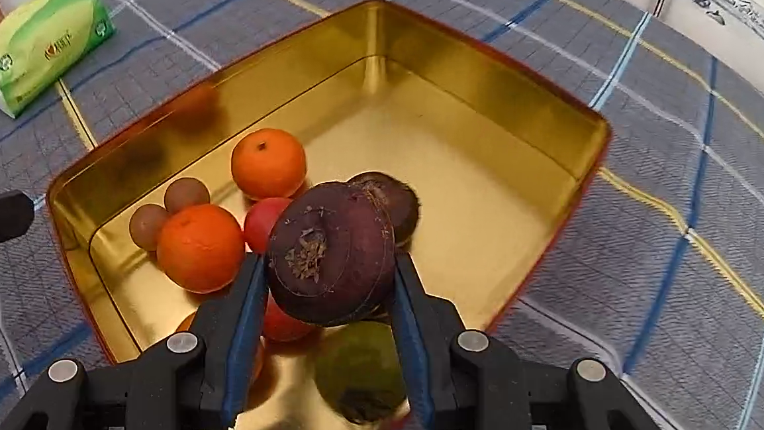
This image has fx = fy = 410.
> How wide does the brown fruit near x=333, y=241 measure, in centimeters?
4 centimeters
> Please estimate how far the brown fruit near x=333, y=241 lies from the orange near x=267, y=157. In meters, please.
0.10 meters
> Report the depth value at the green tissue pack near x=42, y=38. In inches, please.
11 inches
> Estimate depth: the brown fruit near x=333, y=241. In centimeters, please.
11 centimeters
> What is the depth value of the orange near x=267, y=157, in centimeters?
19 centimeters
